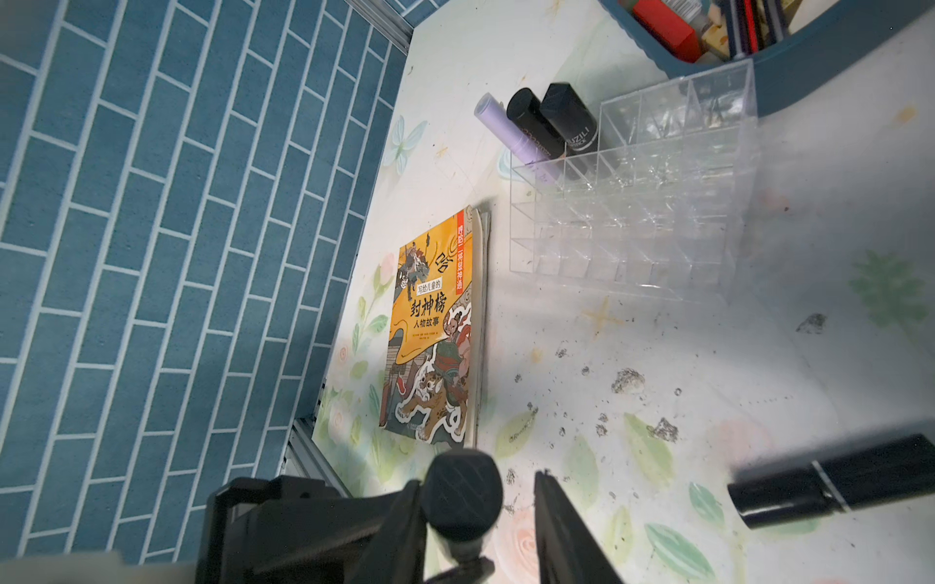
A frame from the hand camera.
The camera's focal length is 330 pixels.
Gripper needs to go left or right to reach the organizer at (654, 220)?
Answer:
right
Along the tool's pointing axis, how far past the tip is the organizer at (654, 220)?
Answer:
~17.7 cm
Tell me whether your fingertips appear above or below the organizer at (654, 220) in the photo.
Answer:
below
